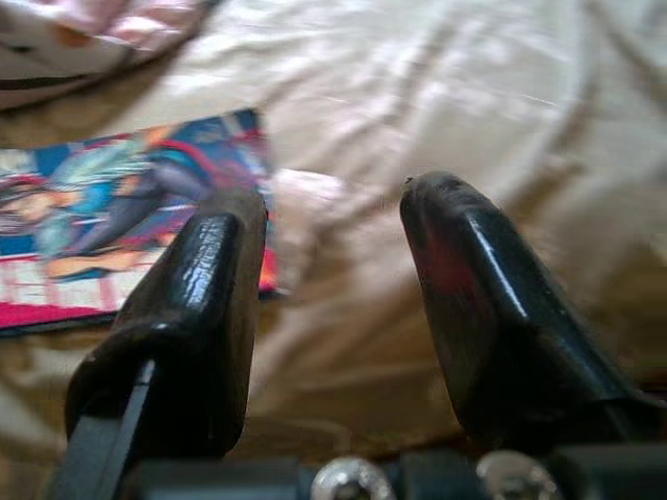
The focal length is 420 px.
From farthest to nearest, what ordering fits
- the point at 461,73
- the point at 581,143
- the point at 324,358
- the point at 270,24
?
the point at 270,24
the point at 461,73
the point at 581,143
the point at 324,358

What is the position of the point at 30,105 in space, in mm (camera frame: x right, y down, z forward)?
(-263, -122, 361)

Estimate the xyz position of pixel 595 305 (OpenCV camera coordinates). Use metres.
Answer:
(0.171, 0.039, 0.269)

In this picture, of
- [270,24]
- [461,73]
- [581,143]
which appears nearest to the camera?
[581,143]

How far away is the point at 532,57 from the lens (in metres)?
0.36

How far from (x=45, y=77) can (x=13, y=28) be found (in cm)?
3.8

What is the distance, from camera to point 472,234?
67mm

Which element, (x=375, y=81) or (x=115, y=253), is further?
(x=375, y=81)

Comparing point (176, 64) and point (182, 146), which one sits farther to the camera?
point (176, 64)

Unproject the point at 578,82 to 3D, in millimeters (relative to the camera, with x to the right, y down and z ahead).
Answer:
(198, -131, 334)

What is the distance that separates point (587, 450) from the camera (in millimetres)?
56

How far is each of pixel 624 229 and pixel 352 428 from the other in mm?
220

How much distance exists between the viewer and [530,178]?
285mm

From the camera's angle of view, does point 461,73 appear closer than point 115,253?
No

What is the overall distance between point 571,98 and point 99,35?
15.33 inches

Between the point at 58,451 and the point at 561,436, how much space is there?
287mm

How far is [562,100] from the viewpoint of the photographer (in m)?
0.33

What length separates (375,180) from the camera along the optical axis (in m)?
0.30

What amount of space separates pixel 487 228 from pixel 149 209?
0.27 m

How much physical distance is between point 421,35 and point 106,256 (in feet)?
1.07

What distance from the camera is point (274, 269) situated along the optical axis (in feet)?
0.84

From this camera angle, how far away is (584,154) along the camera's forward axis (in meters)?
0.29

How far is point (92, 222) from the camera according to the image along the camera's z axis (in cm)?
28.2
